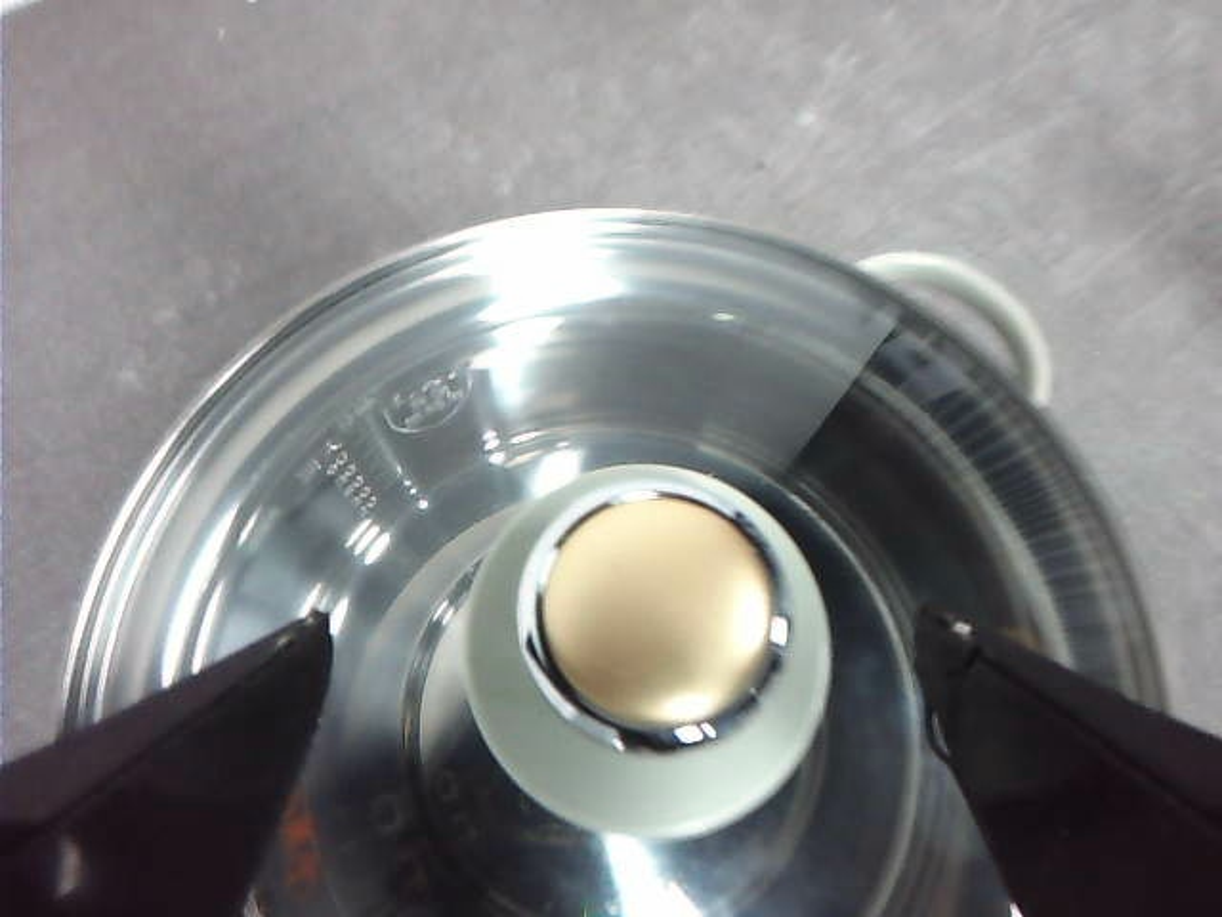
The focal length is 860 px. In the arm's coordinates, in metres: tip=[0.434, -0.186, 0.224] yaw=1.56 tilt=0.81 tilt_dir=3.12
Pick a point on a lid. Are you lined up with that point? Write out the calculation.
Lid: at (367, 467)
Where the gripper would land, going straight down: (623, 654)
Offset right in the image ~ -0.072 m
Offset up in the image ~ 0.070 m
Image right, in the arm's axes = (cos(yaw), sin(yaw)) = (cos(1.56), sin(1.56)) = (0.011, 1.000)
Image up, in the arm's axes = (-sin(yaw), cos(yaw)) = (-1.000, 0.011)
Move = offset right * image right + offset up * image up = -0.072 * (0.011, 1.000) + 0.070 * (-1.000, 0.011) = (-0.071, -0.071) m
New position = tip + move = (0.434, -0.186) + (-0.071, -0.071) = (0.363, -0.257) m
Distance to move = sqrt((-0.071)**2 + (-0.071)**2) = 0.100 m
Lined up (within 0.02 m)? 0.100 >= 0.02, so no
